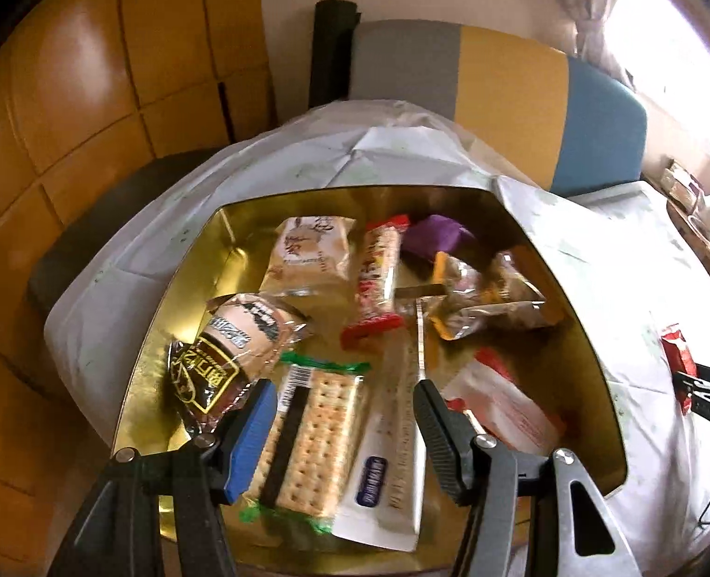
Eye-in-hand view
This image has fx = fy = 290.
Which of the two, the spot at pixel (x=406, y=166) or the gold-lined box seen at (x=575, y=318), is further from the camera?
the spot at pixel (x=406, y=166)

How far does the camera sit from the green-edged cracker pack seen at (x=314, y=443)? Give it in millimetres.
132 mm

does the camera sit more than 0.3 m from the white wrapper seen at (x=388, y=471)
no

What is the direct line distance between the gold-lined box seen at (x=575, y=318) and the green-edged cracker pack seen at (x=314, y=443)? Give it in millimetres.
172 mm

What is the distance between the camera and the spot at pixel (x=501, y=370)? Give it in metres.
0.160 m

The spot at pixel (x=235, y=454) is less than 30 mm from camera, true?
no

